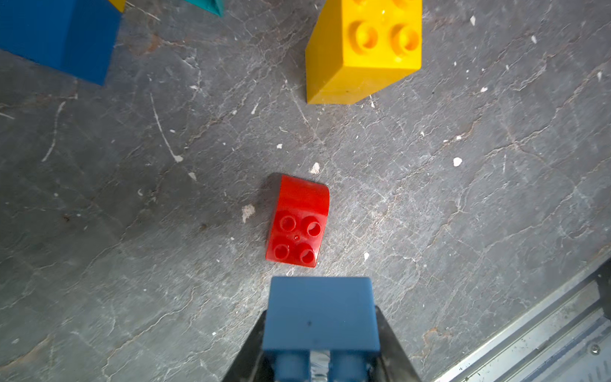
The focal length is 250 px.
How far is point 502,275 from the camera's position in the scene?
0.210 m

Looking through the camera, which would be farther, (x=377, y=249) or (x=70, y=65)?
(x=377, y=249)

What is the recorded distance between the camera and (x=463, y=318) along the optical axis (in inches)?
8.23

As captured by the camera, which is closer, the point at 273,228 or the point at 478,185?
the point at 273,228

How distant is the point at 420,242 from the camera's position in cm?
19.2

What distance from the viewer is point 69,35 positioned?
0.114 metres

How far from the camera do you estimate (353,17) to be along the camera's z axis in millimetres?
86

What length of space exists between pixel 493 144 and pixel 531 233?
88mm

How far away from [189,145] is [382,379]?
146mm

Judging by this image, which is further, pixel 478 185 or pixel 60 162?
pixel 478 185

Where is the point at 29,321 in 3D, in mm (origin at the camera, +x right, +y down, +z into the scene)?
(-158, 70, 156)

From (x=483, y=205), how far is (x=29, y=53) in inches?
11.26

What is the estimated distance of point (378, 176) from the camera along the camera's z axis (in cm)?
17.8

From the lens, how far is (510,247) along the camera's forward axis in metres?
0.208

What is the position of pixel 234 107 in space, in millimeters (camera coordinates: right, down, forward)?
(-43, -49, 156)

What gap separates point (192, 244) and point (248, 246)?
0.035m

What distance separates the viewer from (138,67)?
0.476ft

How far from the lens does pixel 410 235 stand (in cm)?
18.9

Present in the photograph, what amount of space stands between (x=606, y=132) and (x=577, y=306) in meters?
0.159

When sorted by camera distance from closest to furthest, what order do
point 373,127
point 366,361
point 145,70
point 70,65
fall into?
point 366,361
point 70,65
point 145,70
point 373,127

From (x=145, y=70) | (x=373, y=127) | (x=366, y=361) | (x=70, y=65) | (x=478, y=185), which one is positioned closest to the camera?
(x=366, y=361)

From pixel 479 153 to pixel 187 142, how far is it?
0.700 ft

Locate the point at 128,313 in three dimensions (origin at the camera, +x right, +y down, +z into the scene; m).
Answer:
(-0.109, 0.071, 0.164)
